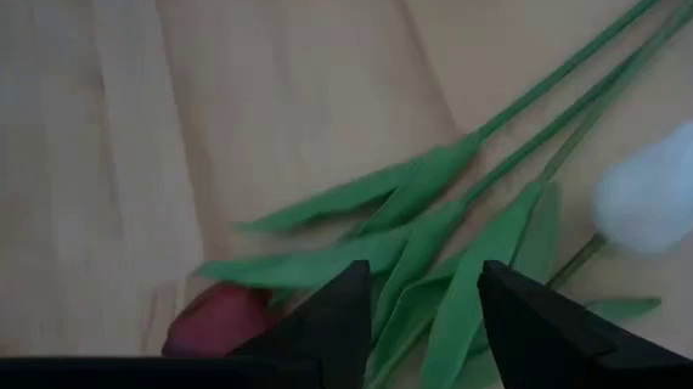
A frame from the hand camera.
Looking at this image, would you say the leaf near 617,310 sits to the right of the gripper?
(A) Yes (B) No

A

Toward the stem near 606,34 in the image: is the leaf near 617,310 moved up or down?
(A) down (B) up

B

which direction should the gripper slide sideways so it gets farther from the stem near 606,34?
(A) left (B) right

A

